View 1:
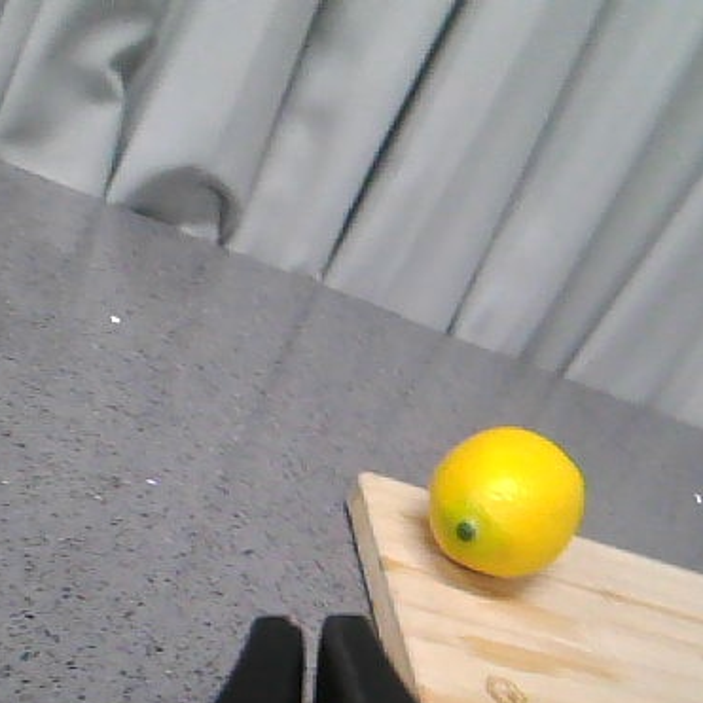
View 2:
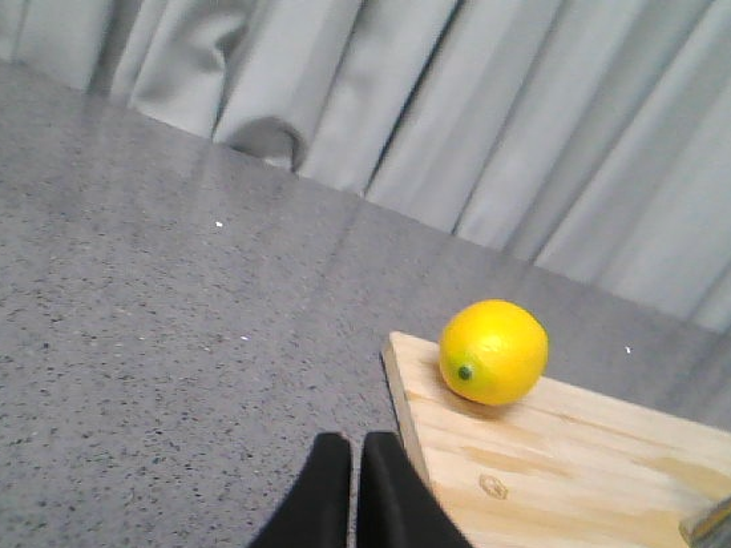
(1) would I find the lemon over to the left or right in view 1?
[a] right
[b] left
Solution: [a] right
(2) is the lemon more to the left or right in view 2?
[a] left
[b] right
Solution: [b] right
